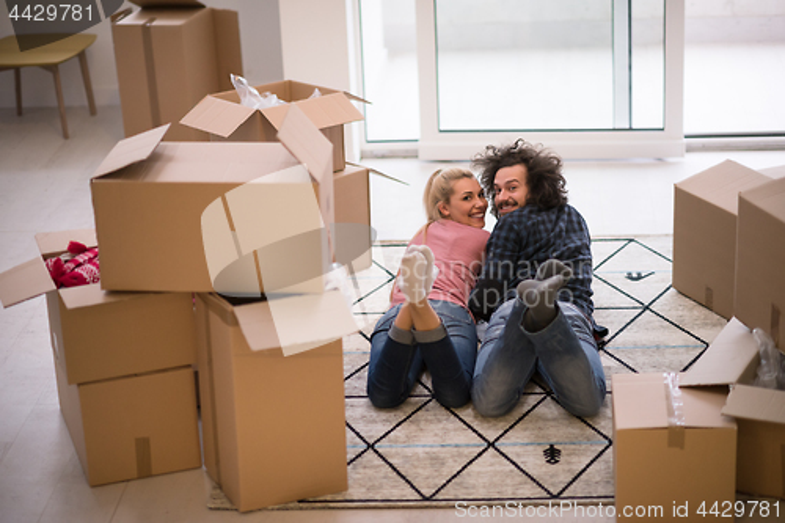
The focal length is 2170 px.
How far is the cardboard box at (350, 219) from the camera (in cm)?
729.4
